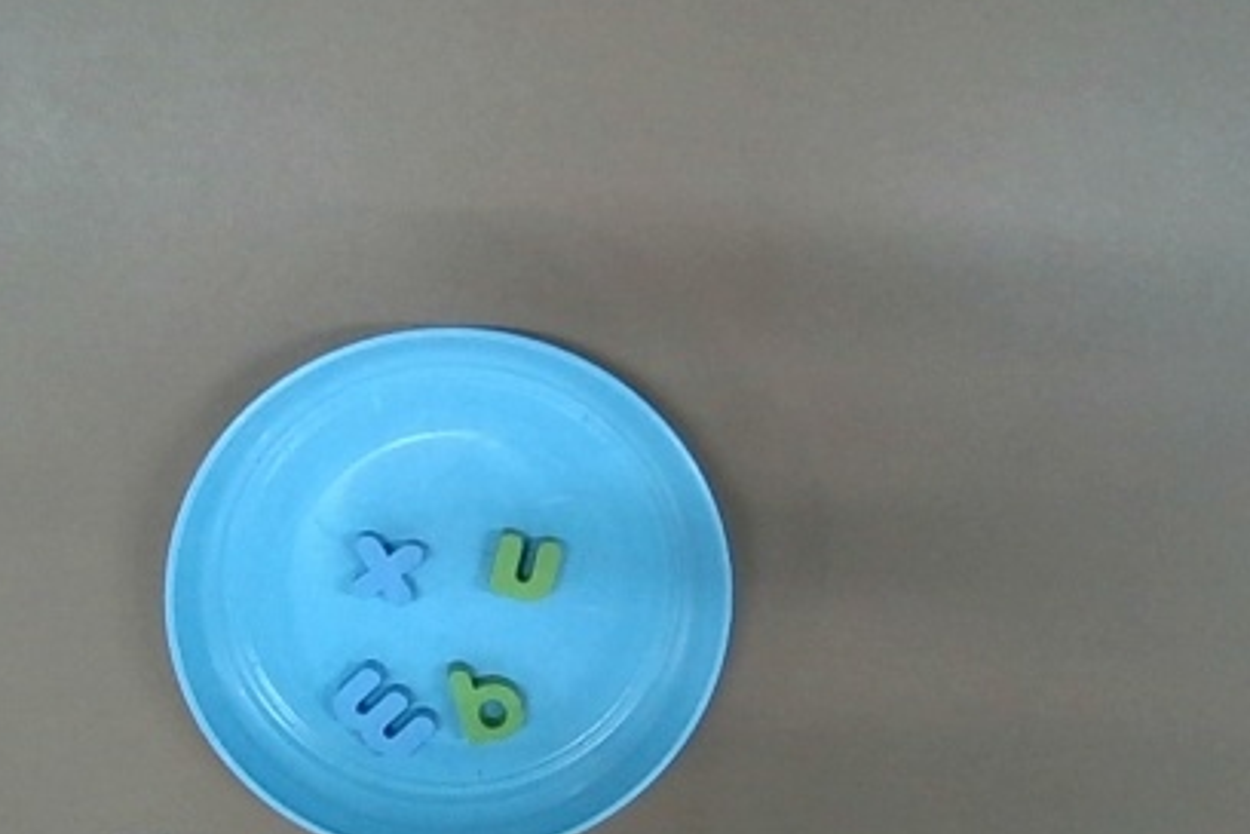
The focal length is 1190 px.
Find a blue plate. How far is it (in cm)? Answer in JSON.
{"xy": [448, 565], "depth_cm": 43.9}
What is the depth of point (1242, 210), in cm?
44.4
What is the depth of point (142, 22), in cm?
39.2
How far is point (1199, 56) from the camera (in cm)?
43.0
